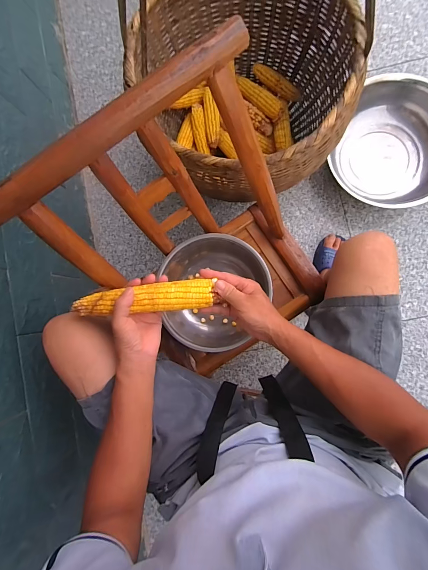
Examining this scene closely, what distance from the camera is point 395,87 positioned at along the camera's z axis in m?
0.84

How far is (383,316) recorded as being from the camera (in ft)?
1.46

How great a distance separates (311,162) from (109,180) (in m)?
0.44

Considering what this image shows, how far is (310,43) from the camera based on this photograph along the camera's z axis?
2.623 ft

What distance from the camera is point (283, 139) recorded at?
0.87 metres

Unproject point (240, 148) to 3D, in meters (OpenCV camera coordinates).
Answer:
(0.039, -0.201, 0.443)

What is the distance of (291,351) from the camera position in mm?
454

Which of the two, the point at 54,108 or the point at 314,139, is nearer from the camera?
the point at 314,139

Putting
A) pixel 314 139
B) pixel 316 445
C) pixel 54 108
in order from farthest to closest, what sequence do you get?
1. pixel 54 108
2. pixel 314 139
3. pixel 316 445

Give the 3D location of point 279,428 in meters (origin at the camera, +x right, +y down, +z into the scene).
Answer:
(0.099, 0.215, 0.450)

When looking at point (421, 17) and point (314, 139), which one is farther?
point (421, 17)

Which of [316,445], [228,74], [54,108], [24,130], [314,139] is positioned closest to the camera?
[228,74]

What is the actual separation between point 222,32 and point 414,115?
2.595 feet

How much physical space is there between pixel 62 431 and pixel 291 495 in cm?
51.5

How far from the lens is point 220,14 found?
800mm

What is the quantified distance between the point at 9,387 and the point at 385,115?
4.075ft

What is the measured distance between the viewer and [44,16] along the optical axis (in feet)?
3.38

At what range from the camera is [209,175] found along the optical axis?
642 mm

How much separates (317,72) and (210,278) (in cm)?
71.6

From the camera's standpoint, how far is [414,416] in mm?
362

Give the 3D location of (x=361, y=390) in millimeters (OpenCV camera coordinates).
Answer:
(193, 138, 393)

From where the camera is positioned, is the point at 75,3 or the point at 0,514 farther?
the point at 75,3

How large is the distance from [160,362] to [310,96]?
33.41 inches
